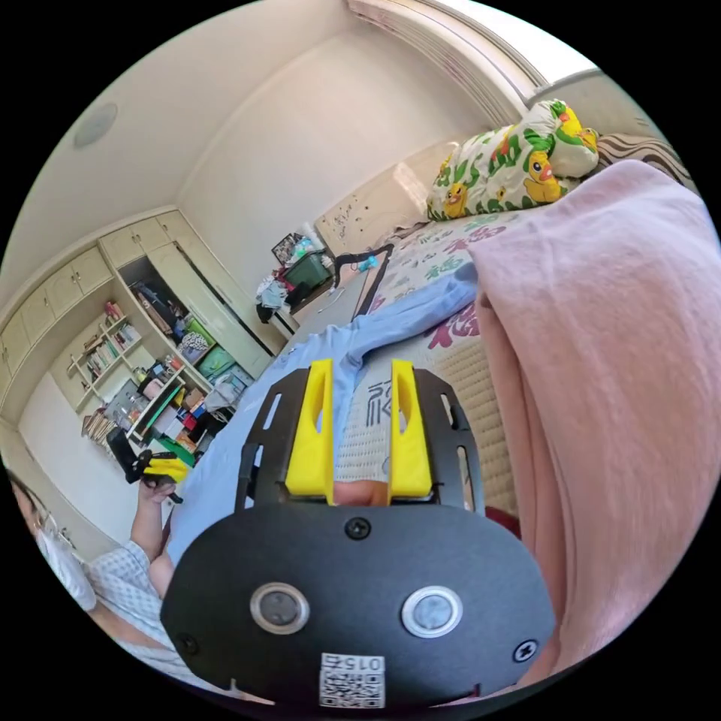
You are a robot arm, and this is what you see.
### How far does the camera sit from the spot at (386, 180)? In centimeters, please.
143.3 cm

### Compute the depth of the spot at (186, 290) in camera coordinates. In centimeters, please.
183.7 cm

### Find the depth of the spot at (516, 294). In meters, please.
0.127 m

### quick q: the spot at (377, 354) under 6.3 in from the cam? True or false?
false

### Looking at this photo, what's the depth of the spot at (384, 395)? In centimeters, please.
27.3 cm

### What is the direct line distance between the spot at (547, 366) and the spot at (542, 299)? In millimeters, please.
49 mm

